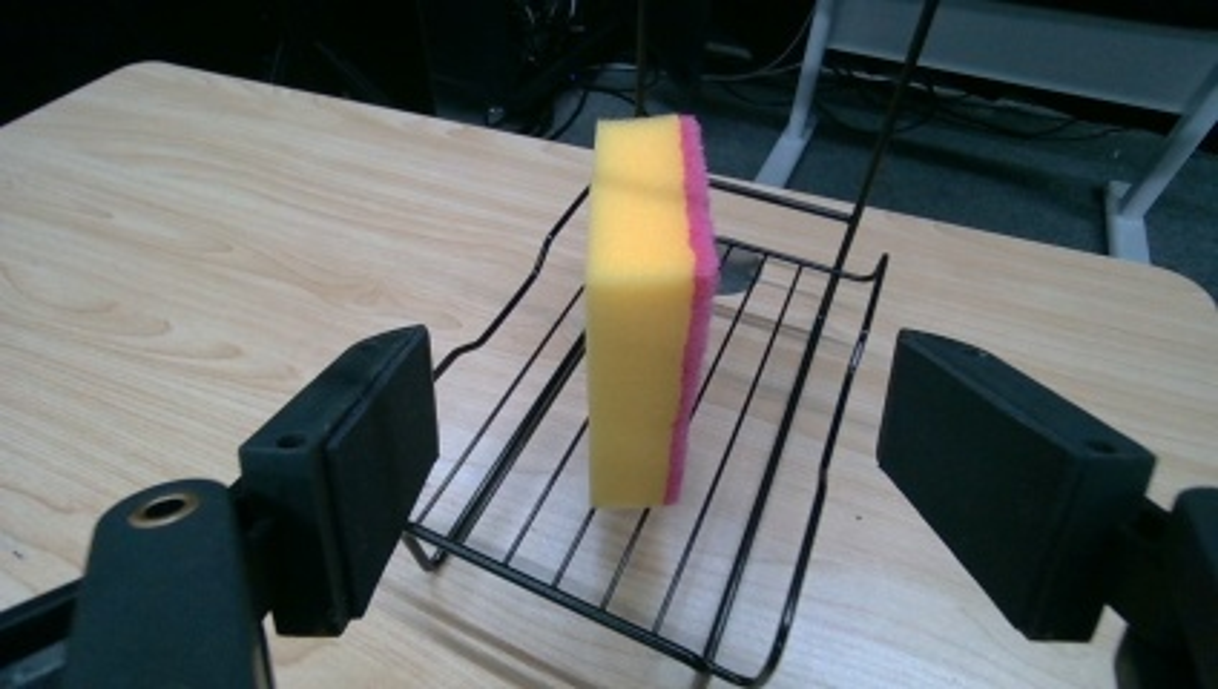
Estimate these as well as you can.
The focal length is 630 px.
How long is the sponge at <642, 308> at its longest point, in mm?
123 millimeters

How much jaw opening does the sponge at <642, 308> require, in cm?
2.9 centimeters

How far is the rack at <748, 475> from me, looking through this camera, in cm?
26.4 centimeters

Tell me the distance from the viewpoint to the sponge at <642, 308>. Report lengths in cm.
14.5 centimeters

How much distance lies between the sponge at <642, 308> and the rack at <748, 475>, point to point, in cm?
14.4 centimeters

